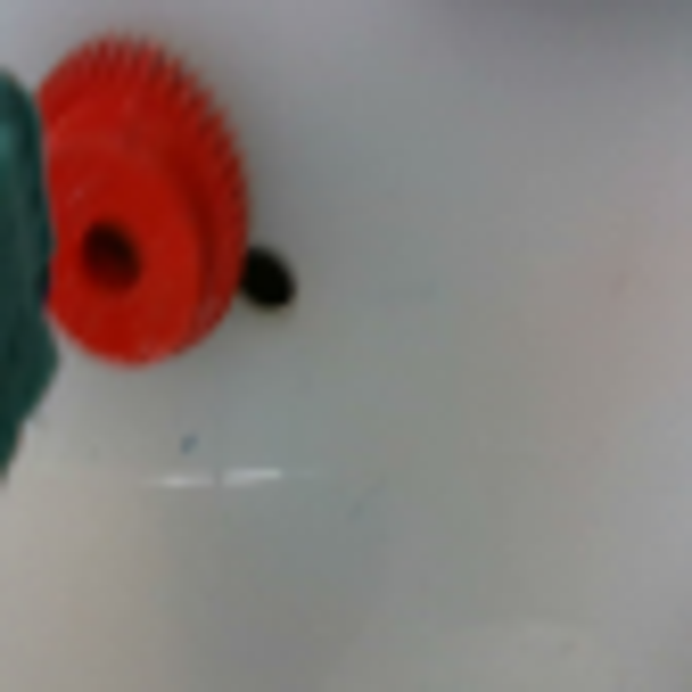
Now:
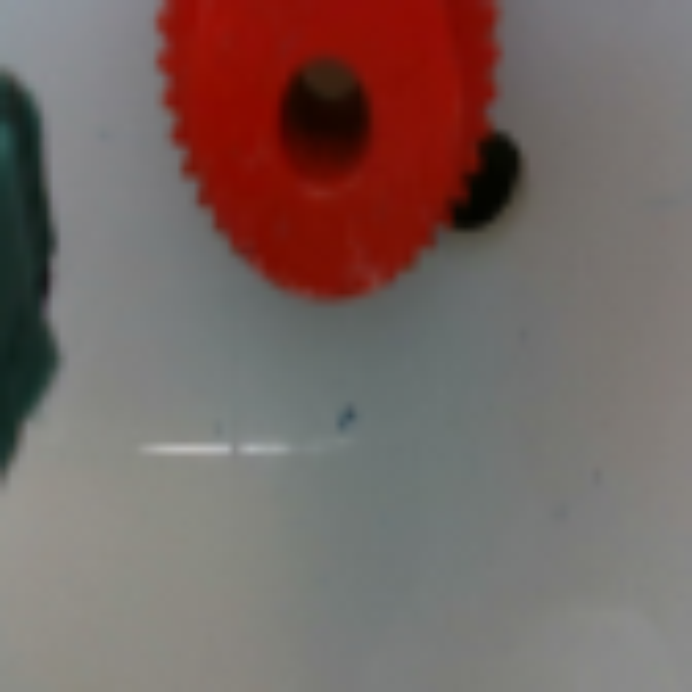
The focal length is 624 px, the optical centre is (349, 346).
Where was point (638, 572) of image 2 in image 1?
out of view
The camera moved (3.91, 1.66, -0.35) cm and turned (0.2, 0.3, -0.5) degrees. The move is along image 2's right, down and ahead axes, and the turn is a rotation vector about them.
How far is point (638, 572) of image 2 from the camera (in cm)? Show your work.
Same point in image 1: out of view, so can't triangulate
Estimated depth ≈ 26.1 cm
